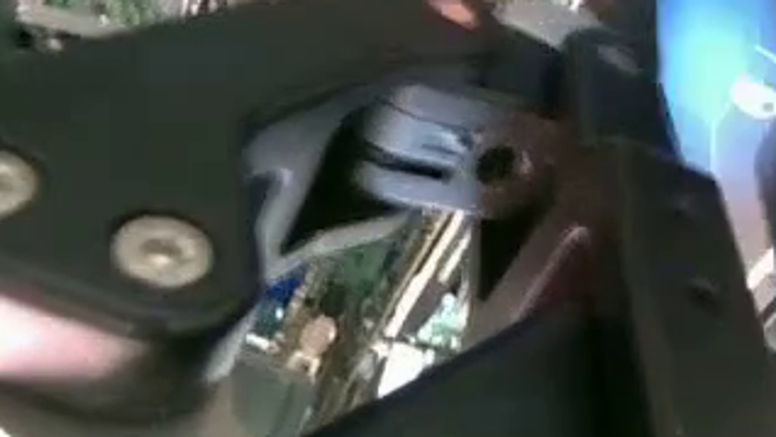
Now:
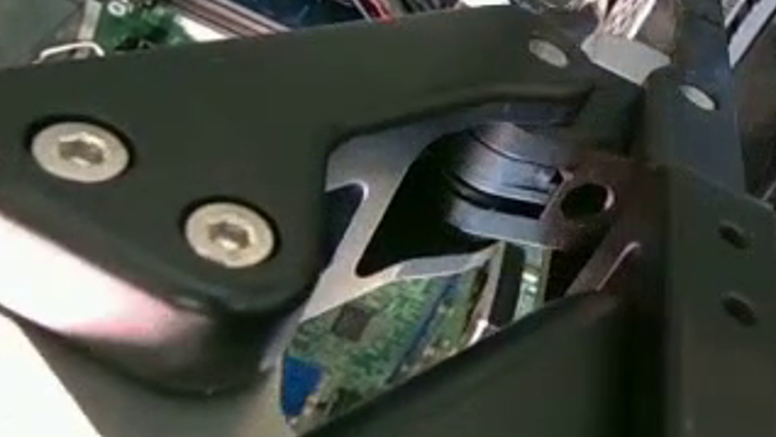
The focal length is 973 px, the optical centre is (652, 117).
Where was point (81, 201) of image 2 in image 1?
on the gripper
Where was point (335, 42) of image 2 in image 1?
on the gripper
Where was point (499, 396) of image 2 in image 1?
on the gripper
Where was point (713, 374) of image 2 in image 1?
on the gripper
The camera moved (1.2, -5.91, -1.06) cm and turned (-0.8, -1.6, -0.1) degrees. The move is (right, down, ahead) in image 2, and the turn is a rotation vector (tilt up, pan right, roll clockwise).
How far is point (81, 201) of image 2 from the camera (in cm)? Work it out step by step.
Same point in image 1: it moves with the camera, so can't triangulate
Depth ≈ 6.7 cm
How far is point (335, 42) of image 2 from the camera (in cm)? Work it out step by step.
Same point in image 1: it moves with the camera, so can't triangulate
Depth ≈ 9.5 cm
